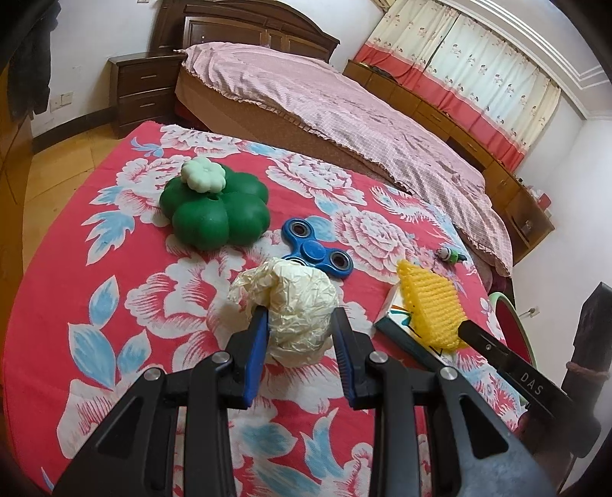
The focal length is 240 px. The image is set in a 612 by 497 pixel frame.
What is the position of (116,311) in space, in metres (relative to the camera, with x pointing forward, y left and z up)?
(0.113, 0.121, -0.038)

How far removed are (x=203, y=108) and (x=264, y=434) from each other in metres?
1.297

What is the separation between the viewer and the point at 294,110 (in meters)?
0.748

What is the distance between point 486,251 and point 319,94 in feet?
3.453

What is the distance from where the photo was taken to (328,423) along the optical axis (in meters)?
0.122

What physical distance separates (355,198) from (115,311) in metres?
0.286

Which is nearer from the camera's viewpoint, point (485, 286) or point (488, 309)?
point (488, 309)

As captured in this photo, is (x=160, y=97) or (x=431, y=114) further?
(x=431, y=114)

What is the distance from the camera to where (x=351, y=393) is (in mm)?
65

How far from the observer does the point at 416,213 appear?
0.351 metres

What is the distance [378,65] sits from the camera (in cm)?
228.5

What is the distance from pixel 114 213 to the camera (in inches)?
6.00

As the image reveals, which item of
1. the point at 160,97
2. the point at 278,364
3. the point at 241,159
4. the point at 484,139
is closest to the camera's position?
the point at 278,364

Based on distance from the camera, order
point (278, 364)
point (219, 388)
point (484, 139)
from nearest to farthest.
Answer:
point (219, 388)
point (278, 364)
point (484, 139)

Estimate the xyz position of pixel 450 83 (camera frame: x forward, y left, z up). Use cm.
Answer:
(199.9, -190.9, 220.9)

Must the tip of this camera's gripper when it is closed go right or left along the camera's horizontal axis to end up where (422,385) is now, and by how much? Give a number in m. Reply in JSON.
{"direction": "right", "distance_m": 0.041}

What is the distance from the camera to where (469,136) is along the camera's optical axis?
80.03 inches

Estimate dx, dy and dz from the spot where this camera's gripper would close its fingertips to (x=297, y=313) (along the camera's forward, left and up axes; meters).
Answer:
(-0.023, 0.003, 0.006)

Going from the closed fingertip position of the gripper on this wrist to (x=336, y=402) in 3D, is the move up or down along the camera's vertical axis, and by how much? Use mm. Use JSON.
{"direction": "down", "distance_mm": 65}

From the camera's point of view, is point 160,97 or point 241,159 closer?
point 241,159

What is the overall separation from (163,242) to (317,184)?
0.193 metres

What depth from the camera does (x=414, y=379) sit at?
6.7cm

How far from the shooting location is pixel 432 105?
2.157 meters

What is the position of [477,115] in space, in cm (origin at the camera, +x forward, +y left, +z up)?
(199.8, -222.7, 175.9)

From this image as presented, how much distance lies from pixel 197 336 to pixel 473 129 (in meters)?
3.424

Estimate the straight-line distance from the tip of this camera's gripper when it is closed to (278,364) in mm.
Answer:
40

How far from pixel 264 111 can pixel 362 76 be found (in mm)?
2635
